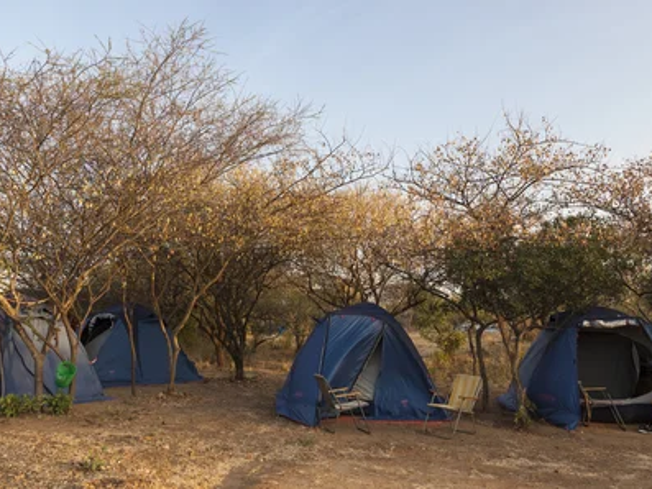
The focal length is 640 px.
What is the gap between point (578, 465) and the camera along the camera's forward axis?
7786 millimetres

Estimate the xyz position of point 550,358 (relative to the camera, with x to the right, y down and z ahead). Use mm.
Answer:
(3477, 1778, 10373)

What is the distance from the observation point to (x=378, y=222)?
497 inches

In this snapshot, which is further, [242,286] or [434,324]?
[434,324]

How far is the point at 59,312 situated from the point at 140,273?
2963 mm

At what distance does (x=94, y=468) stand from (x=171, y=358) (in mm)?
6130

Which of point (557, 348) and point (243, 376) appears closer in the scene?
point (557, 348)

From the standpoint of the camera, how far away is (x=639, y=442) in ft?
29.9

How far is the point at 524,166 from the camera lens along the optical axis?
11069 millimetres

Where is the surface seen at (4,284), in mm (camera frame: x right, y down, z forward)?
(-4405, 552, 8393)

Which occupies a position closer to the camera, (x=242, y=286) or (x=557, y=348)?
(x=557, y=348)

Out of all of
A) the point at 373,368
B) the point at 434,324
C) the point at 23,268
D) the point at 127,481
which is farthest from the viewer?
the point at 434,324

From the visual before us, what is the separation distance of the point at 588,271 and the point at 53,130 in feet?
24.7

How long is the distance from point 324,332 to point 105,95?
506 centimetres

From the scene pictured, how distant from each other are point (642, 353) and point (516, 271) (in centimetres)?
329

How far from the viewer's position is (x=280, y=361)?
19.3m

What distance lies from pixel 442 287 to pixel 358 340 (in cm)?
203

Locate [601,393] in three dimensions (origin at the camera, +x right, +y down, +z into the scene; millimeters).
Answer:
(4507, 2446, 11041)

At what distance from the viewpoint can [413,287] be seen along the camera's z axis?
1330 centimetres

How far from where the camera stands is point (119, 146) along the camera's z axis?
8649 millimetres

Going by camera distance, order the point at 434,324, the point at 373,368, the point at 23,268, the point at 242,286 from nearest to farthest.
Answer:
the point at 23,268 → the point at 373,368 → the point at 242,286 → the point at 434,324

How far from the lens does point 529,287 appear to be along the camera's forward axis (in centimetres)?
941

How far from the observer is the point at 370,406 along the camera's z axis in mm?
10354
